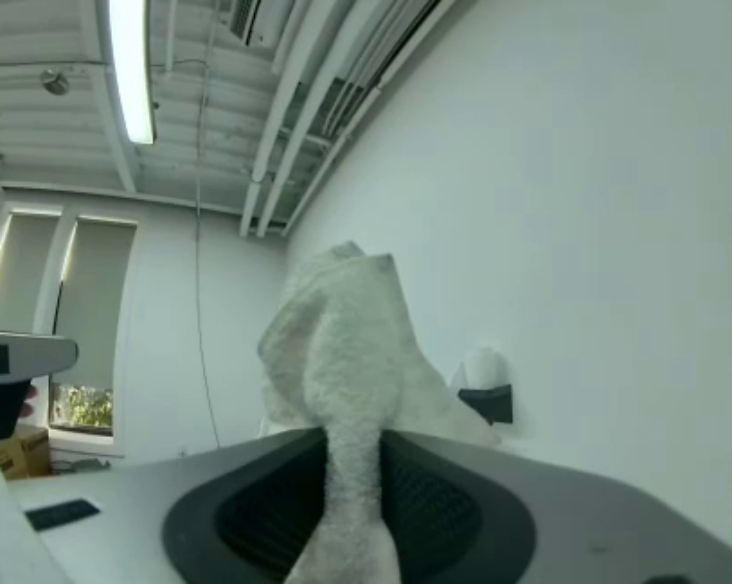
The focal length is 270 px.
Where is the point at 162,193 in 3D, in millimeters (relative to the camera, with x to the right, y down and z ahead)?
(-2011, -991, 2203)

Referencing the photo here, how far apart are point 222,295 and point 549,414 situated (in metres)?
2.69

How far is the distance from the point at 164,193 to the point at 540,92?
300.6 cm

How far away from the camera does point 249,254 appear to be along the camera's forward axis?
8.905 feet

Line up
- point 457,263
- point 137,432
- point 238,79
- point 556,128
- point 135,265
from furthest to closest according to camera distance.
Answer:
point 135,265
point 137,432
point 238,79
point 457,263
point 556,128

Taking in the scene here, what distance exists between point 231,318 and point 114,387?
1264 millimetres

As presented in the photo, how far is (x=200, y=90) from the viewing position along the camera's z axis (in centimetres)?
141.4

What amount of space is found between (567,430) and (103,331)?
314.4 centimetres

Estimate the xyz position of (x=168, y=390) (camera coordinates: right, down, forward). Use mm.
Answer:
(-1762, 896, 2005)

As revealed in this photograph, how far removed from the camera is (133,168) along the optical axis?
1.83 m

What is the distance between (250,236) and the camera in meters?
2.78

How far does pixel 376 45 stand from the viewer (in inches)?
42.57

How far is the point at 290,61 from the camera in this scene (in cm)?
105.7

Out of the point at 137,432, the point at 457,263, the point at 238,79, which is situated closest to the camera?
the point at 457,263

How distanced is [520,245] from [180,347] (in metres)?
2.66

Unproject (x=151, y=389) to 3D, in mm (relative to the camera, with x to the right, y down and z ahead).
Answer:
(-1890, 873, 1933)

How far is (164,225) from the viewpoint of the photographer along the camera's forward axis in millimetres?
2332

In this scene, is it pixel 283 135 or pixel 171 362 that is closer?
pixel 283 135

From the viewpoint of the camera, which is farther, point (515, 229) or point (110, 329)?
point (110, 329)

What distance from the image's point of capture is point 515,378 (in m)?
0.64

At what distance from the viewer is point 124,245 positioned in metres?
2.10

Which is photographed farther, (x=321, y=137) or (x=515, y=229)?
(x=321, y=137)

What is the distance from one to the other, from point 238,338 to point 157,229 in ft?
4.65
